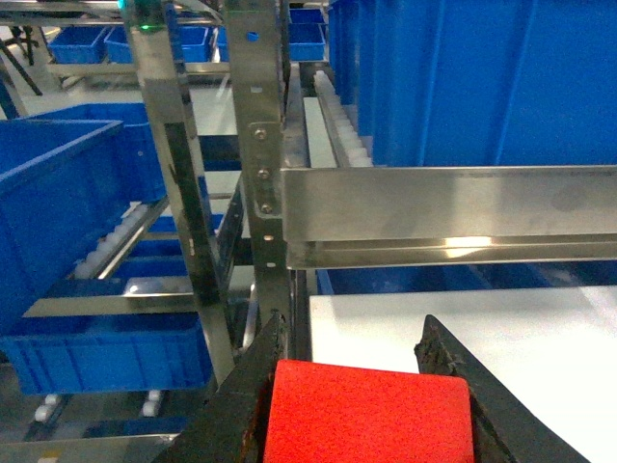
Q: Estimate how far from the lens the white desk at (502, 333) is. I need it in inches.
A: 16in, roughly.
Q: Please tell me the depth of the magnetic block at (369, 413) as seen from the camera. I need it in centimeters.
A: Close to 6cm.
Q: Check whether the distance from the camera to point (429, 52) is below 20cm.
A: No
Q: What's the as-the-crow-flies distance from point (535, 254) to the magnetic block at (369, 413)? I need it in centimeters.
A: Approximately 38cm.
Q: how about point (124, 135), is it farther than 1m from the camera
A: No
